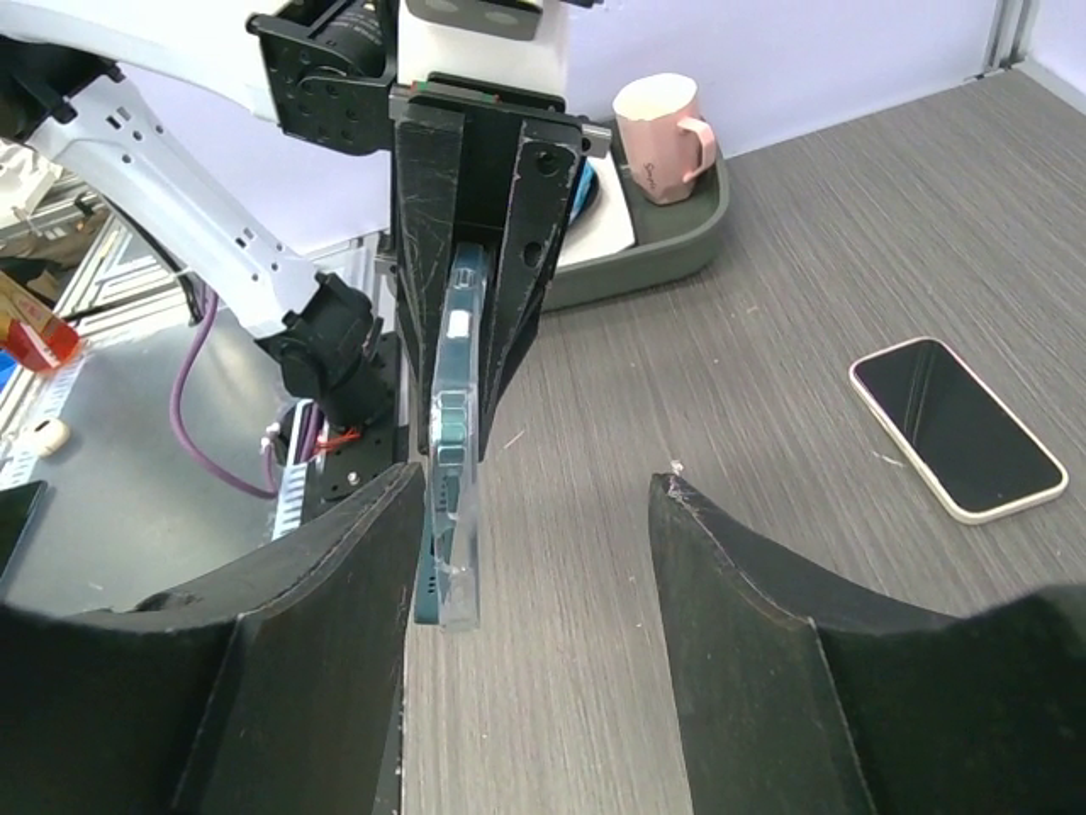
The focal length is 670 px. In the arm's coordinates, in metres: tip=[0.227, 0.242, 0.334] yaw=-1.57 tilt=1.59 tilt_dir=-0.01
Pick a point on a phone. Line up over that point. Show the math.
Phone: pixel (981, 462)
Where the gripper would land: (673, 789)
Error right in the image ~ 0.229 m
Error up in the image ~ 0.178 m
Image right, in the arm's axes = (cos(yaw), sin(yaw)) = (cos(-1.57), sin(-1.57)) = (0.001, -1.000)
Image up, in the arm's axes = (-sin(yaw), cos(yaw)) = (1.000, 0.001)
Move = error right * image right + error up * image up = 0.229 * (0.001, -1.000) + 0.178 * (1.000, 0.001) = (0.178, -0.229) m
New position = tip + move = (0.227, 0.242) + (0.178, -0.229) = (0.405, 0.013) m
Distance to move = sqrt(0.178**2 + (-0.229)**2) = 0.290 m
Lined up before moving (within 0.02 m)? 0.290 >= 0.02, so no
